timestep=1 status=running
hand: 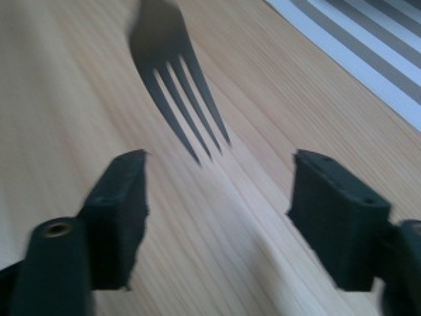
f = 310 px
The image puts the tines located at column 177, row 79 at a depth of 19.7 centimetres.
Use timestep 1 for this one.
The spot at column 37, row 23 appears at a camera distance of 23.3 centimetres.
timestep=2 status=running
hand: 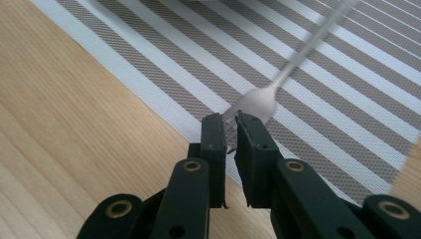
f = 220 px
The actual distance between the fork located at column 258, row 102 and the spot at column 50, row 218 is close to 14.2 centimetres.
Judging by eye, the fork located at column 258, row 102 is 14.6 centimetres from the camera.
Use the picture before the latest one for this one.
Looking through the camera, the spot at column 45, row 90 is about 19.7 centimetres away.
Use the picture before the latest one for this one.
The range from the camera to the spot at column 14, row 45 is 22.1 centimetres.
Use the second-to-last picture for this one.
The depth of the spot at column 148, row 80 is 19.7 centimetres.
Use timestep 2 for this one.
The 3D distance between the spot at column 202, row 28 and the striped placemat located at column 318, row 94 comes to 9.9 centimetres.
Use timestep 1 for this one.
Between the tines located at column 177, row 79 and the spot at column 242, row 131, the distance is 5.8 centimetres.
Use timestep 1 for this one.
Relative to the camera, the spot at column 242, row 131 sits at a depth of 17.5 centimetres.
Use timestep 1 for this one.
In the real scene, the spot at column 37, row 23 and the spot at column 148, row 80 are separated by 11.9 centimetres, point to point.
